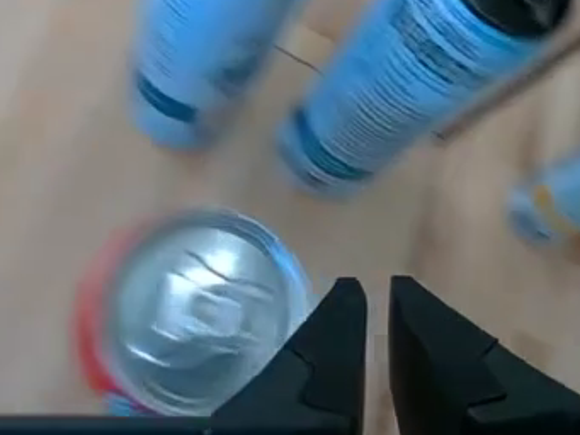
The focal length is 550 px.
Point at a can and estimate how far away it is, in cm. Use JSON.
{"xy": [468, 9], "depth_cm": 16.8}
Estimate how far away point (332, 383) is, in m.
0.064
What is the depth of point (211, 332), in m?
0.138
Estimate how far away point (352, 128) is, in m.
0.233
